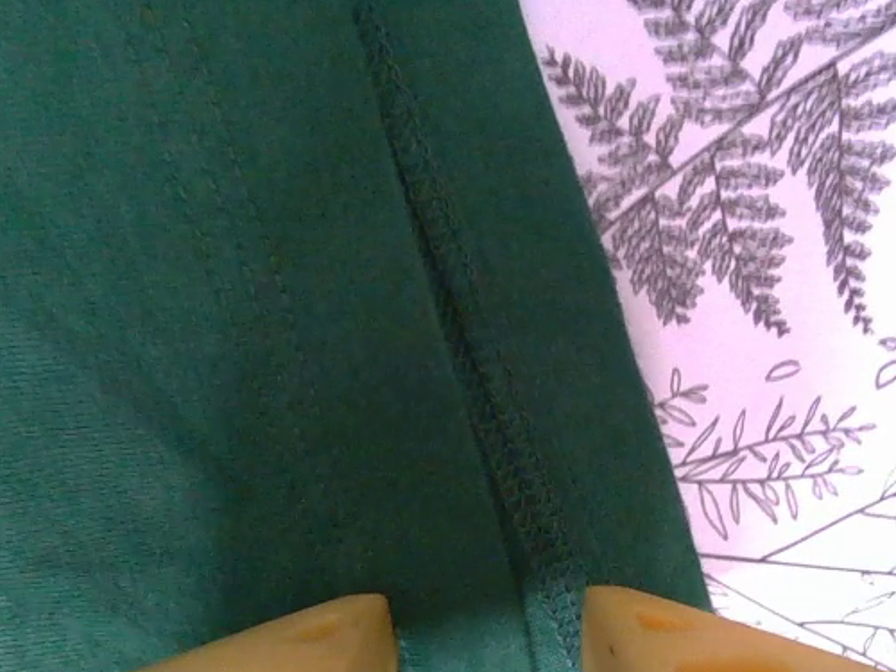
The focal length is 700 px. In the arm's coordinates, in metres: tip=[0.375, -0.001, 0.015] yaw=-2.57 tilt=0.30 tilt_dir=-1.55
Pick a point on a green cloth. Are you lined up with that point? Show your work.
Green cloth: at (262, 337)
Going straight down, the gripper lands at: (485, 620)
Offset right in the picture: about -0.026 m
Offset up in the picture: about 0.041 m
Picture right, in the arm's axes = (cos(yaw), sin(yaw)) = (cos(-2.57), sin(-2.57)) = (-0.841, -0.541)
Picture up, in the arm's axes = (-sin(yaw), cos(yaw)) = (0.541, -0.841)
Move = offset right * picture right + offset up * picture up = -0.026 * (-0.841, -0.541) + 0.041 * (0.541, -0.841) = (0.044, -0.020) m
Goal = tip + move = (0.375, -0.001) + (0.044, -0.020) = (0.419, -0.021) m
Distance to move = sqrt(0.044^2 + (-0.020)^2) = 0.048 m
Lined up (within 0.02 m)? 0.048 >= 0.02, so no
